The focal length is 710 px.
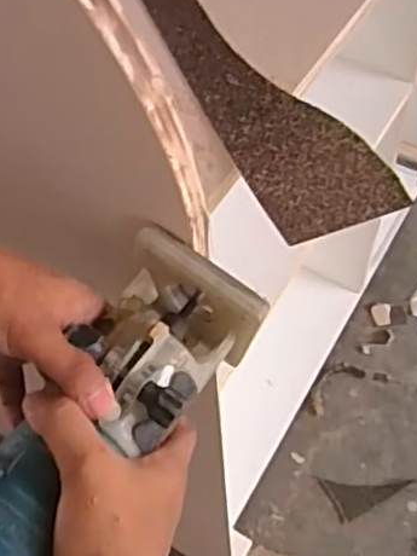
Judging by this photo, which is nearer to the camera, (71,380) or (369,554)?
(71,380)

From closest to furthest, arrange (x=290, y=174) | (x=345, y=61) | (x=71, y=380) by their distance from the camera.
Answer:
(x=71, y=380) → (x=290, y=174) → (x=345, y=61)

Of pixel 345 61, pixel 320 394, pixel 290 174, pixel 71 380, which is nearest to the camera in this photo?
pixel 71 380

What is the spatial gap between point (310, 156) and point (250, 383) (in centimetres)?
85.3

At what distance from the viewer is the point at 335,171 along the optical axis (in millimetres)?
478

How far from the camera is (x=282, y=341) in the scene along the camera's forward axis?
1.347 meters

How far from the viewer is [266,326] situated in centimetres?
135.7

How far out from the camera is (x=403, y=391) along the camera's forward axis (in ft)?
4.572

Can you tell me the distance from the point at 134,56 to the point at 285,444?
3.582 ft

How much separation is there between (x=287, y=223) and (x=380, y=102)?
2.010 feet

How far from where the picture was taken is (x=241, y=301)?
1.355 feet

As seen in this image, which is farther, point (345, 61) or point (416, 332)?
point (416, 332)

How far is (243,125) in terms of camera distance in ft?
1.676

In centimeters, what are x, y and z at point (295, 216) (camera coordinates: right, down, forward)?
(5.6, -3.9, 45.0)

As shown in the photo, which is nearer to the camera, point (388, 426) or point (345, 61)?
point (345, 61)

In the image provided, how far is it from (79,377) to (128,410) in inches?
1.31

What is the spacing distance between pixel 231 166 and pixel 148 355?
16.6cm

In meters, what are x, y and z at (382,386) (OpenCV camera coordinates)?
(0.340, 0.209, 1.399)

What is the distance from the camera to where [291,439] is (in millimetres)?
1333

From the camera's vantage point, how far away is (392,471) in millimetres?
1309

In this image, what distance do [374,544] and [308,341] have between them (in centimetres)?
36.1

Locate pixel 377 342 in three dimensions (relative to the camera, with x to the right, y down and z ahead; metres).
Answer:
(0.345, 0.129, 1.450)

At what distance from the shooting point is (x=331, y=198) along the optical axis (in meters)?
0.459
